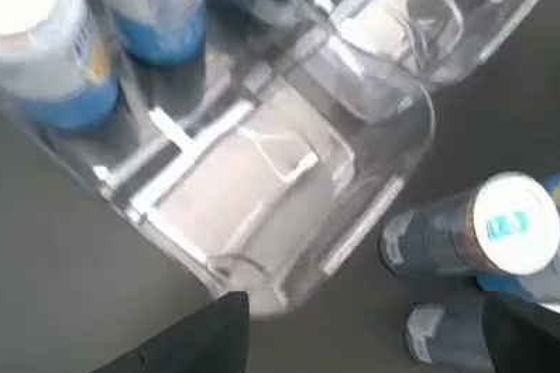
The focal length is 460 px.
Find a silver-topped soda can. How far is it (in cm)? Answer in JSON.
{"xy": [485, 231], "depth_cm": 23.5}
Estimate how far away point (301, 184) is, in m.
0.35
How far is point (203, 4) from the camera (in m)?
0.30
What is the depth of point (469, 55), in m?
0.29
